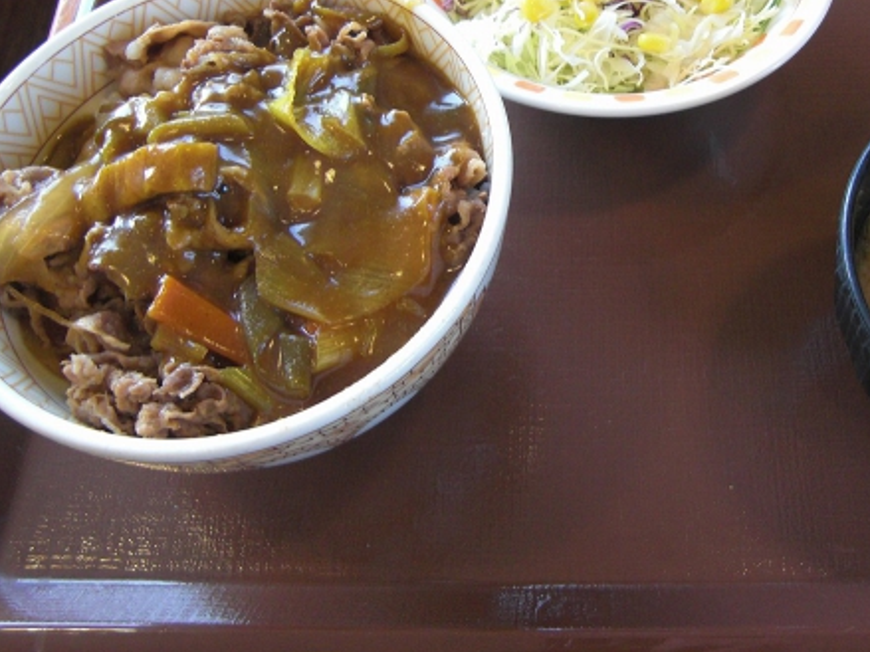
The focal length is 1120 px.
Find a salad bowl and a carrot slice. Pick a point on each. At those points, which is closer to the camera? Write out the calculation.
Salad bowl: pixel (561, 46), depth ≈ 37.6 cm
Carrot slice: pixel (199, 320), depth ≈ 27.9 cm
Comparison: 27.9 < 37.6
Closer: carrot slice
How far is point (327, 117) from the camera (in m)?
0.297
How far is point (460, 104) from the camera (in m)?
0.312
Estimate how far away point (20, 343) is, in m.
0.282
